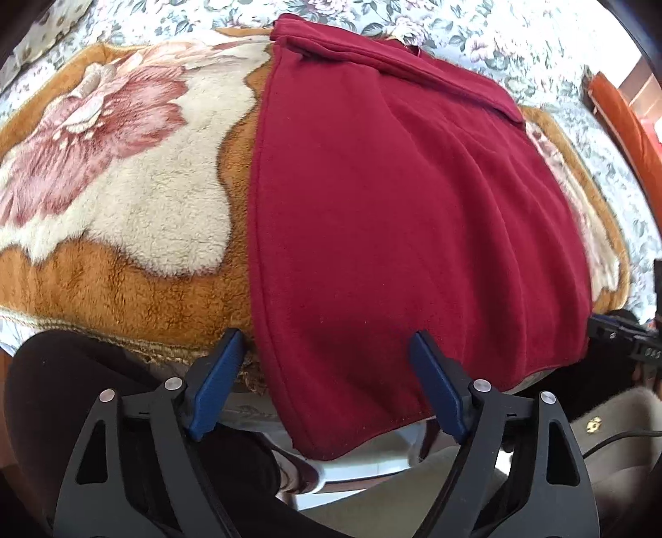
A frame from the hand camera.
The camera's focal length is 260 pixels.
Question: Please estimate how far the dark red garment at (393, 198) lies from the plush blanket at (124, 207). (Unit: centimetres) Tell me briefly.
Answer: Best guess: 15.1 cm.

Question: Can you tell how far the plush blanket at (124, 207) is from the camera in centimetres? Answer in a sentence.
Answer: It's about 10.3 cm away.

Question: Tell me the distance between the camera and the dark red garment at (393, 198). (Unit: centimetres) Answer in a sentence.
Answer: Its depth is about 13.5 cm.

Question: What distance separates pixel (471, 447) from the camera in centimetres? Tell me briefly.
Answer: 4.6 cm or so.

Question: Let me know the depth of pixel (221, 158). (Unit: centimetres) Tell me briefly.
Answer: 13.0 cm.

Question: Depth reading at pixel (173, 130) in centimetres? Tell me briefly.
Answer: About 13.1 cm.

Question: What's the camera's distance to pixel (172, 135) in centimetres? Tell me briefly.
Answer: Looks like 12.9 cm.

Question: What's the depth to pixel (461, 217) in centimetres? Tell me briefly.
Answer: 14.3 cm from the camera.

